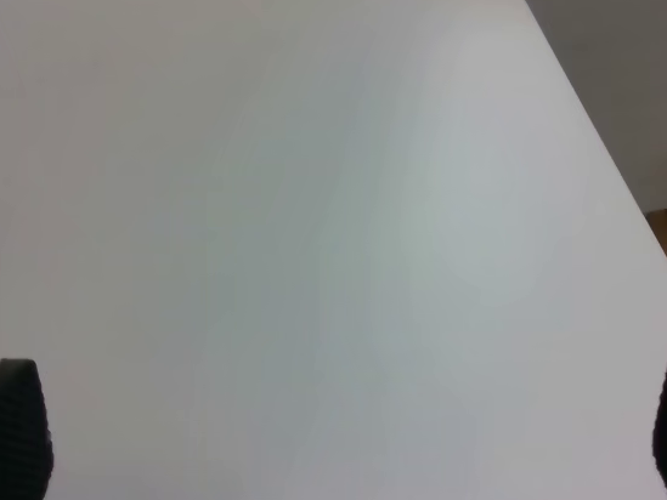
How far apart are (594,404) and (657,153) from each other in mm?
846

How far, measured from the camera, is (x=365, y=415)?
1.117 feet

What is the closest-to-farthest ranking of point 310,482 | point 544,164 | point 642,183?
point 310,482 → point 544,164 → point 642,183

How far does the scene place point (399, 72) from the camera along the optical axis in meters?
0.491

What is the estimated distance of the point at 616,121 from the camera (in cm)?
99.6

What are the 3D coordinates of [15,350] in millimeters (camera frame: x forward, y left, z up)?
(348, 147, -46)

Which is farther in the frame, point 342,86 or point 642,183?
point 642,183

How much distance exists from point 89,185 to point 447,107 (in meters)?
0.225

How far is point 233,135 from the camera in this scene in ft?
1.455

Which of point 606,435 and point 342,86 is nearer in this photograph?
point 606,435

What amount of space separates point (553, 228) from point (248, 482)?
0.716ft

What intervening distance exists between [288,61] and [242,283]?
0.590 feet

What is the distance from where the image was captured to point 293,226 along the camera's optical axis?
40.5 cm

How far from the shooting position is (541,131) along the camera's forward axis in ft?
1.531

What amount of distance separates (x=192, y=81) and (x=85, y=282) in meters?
0.160

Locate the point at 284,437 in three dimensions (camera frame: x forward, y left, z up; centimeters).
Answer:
(33.1, 2.2, -8.3)

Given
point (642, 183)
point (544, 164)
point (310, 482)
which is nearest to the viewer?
point (310, 482)

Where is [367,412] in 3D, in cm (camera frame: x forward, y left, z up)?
(34.1, -1.6, -7.4)

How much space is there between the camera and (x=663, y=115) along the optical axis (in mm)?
1011

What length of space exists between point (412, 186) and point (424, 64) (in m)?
0.113

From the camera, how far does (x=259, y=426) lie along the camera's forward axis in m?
0.333

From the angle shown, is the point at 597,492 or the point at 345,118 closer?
the point at 597,492

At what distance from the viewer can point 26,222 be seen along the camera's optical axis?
1.288 feet
